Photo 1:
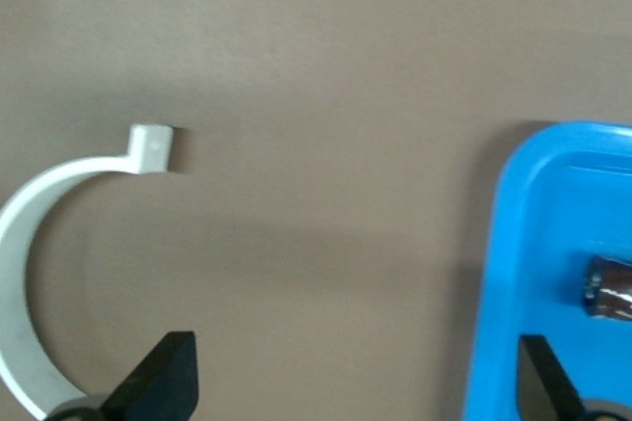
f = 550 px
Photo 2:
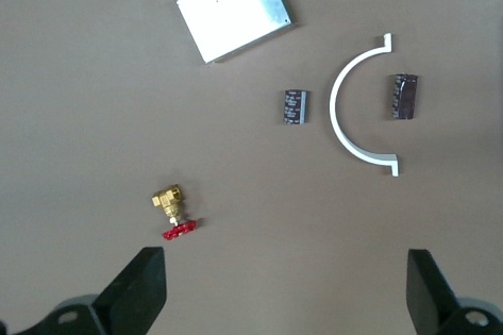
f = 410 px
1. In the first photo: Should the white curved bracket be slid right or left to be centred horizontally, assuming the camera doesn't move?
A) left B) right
B
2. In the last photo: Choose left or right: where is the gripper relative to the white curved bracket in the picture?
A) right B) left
B
